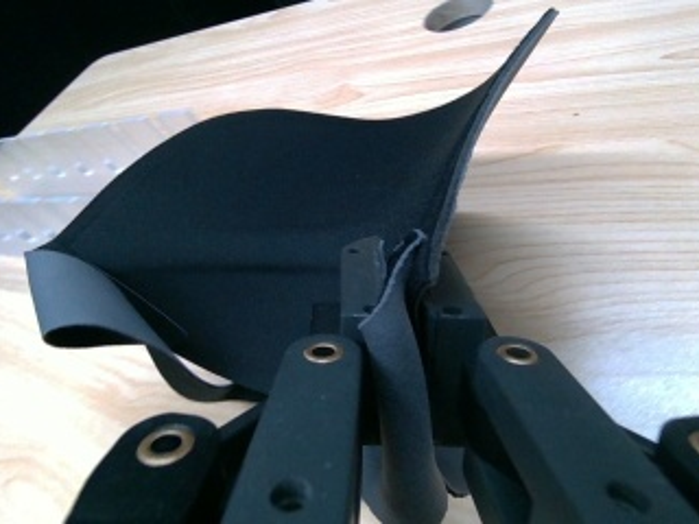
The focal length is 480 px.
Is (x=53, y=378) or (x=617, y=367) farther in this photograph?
(x=53, y=378)

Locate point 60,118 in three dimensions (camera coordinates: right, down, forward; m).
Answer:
(-0.347, -0.172, 0.568)

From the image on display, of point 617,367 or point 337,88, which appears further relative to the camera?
point 337,88

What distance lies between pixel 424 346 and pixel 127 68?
0.628m

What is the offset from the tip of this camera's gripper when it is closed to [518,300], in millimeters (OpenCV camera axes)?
(57, 9, 73)

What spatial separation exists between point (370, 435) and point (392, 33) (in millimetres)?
362

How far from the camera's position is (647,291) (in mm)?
168

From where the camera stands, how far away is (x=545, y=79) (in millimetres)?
261

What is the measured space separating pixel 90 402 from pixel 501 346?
0.788ft

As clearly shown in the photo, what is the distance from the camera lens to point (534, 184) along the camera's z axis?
216 mm

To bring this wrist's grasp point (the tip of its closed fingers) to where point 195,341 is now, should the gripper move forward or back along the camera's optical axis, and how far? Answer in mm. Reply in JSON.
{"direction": "forward", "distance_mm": 59}

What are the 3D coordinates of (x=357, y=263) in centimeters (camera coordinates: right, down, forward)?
(0.2, 0.0, 9.9)

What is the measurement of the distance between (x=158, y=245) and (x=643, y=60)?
0.821 ft

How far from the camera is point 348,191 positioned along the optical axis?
18.7 centimetres

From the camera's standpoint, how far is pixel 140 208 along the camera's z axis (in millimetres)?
197

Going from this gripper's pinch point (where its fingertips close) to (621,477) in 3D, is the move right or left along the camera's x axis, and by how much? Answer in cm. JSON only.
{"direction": "right", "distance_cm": 2.0}

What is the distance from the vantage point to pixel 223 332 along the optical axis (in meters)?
0.171

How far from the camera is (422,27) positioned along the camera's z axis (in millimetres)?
361

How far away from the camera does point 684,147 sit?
19.7 centimetres

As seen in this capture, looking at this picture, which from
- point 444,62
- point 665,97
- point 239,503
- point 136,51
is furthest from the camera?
point 136,51

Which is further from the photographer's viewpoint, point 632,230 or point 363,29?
point 363,29

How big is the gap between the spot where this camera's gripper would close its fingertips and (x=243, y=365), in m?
0.076

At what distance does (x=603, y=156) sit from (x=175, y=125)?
0.222m

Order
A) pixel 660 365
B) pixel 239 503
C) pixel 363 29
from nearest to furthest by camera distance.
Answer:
pixel 239 503 → pixel 660 365 → pixel 363 29

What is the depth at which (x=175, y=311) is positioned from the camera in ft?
0.589

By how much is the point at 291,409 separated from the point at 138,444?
0.019 meters

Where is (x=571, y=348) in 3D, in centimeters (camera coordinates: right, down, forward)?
(7.8, 3.1, 16.7)
